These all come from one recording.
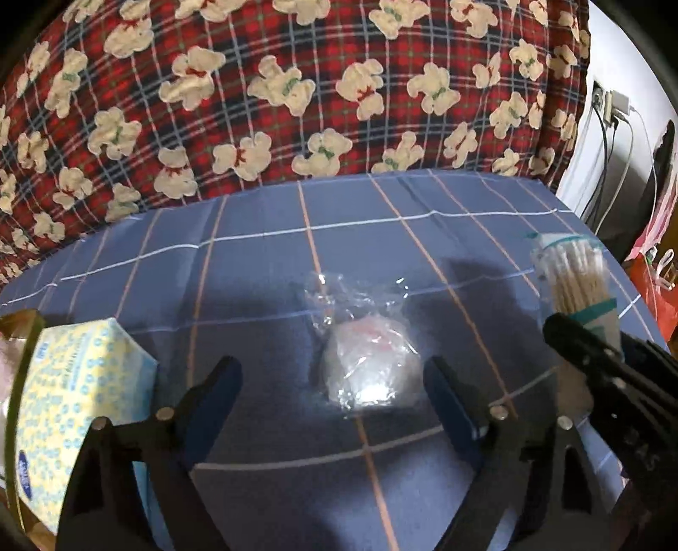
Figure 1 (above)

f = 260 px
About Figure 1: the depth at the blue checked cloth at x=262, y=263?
around 7.8 inches
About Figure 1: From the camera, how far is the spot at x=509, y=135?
around 11.3 inches
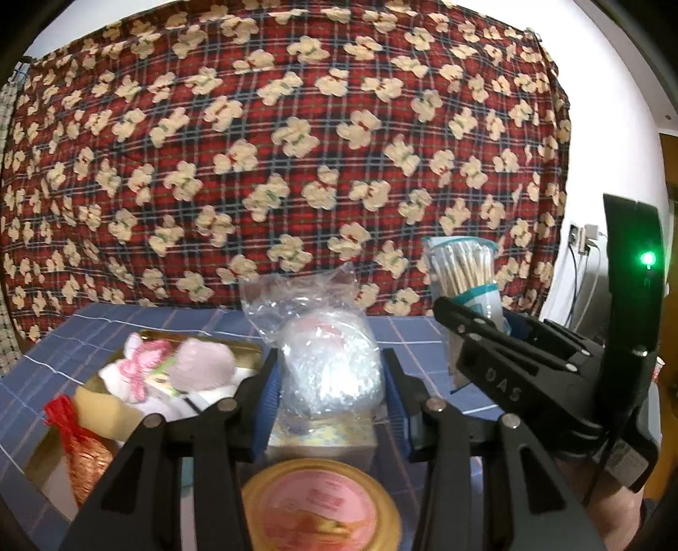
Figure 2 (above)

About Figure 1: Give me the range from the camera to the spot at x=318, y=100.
around 9.2 inches
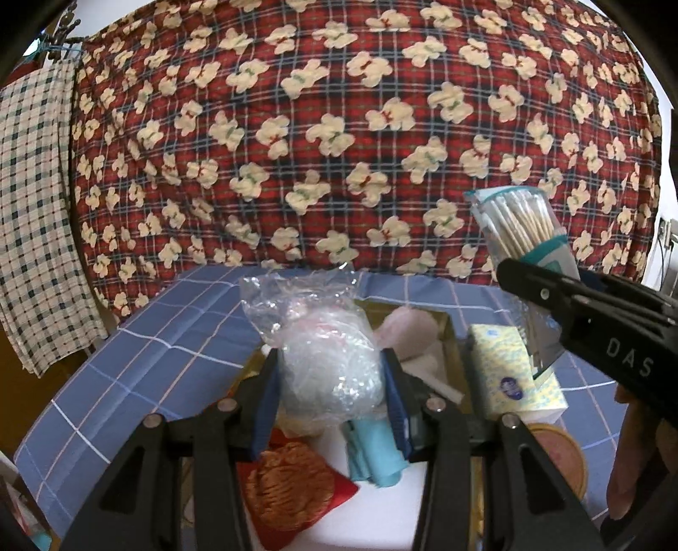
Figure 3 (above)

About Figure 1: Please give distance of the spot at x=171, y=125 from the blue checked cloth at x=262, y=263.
around 7.8 inches
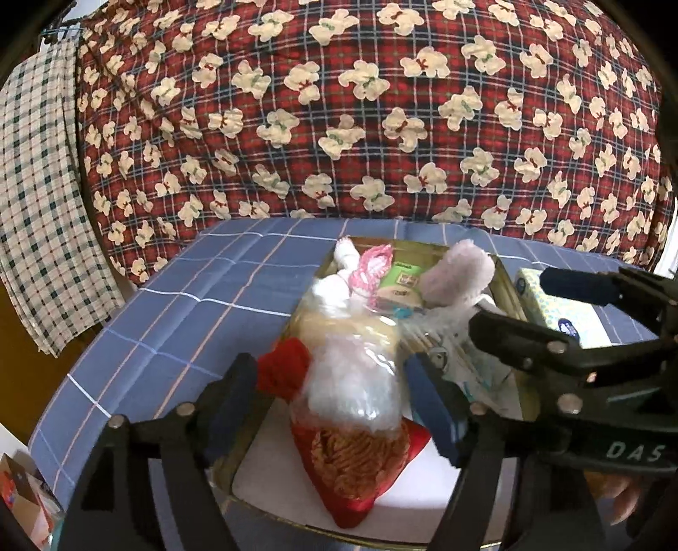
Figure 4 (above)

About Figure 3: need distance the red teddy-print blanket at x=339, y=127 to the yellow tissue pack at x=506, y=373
around 15.8 inches
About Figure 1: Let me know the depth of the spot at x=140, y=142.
around 7.7 inches
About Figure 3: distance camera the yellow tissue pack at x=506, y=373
around 7.6 inches
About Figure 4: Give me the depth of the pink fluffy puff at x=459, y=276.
around 7.8 inches
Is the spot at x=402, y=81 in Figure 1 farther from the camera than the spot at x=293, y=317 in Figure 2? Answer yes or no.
yes
